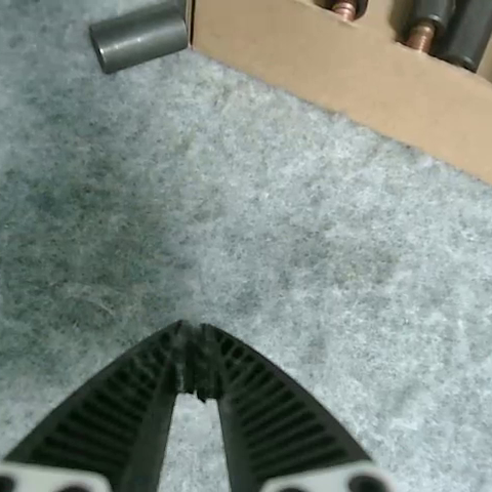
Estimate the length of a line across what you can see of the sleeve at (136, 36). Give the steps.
Actual span ~ 3.6 cm
Opposite edges: (95, 50), (185, 21)
Apparent span = sqrt((185 - 95)**2 + (50 - 21)**2) = 95 px
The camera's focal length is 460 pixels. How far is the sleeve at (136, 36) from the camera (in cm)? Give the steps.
Depth = focal length * actual span / apparent span = 460 * 3.6 / 95 = 17.4 cm
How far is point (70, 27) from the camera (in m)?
0.18
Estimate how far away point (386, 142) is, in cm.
19.2
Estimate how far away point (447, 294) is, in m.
0.18
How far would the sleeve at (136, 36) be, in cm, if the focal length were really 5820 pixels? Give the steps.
Depth = focal length * actual span / apparent span = 5820 * 3.6 / 95 = 220.5 cm
